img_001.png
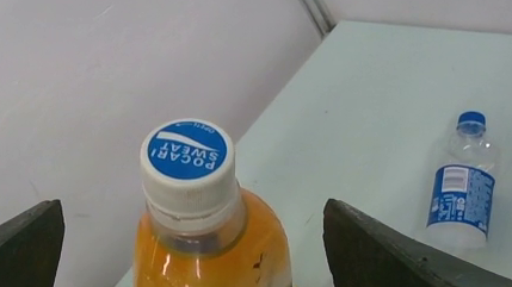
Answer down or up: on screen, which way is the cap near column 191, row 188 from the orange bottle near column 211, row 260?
up
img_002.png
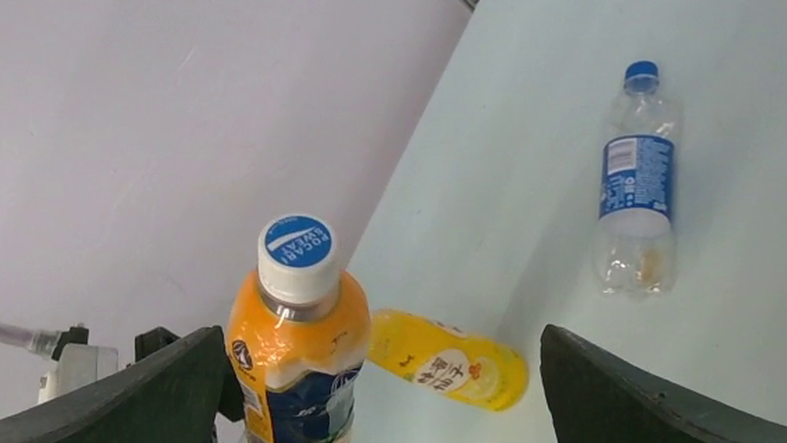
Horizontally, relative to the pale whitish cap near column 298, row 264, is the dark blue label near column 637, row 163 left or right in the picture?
right
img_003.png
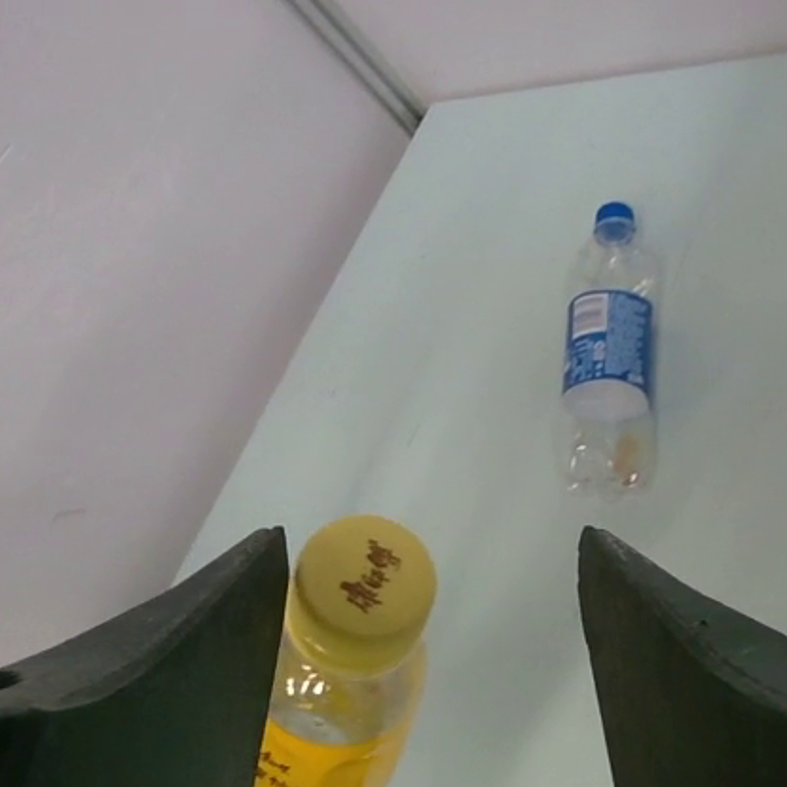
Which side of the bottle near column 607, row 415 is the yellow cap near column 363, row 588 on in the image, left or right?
left
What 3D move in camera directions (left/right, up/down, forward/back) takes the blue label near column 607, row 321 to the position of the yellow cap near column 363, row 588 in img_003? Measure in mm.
left: 132 mm, down: 121 mm, back: 366 mm
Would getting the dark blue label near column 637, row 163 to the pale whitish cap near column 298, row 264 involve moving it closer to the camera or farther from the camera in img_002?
closer
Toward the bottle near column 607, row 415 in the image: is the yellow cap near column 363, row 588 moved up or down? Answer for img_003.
up
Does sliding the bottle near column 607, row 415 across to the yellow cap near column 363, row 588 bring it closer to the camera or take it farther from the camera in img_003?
closer
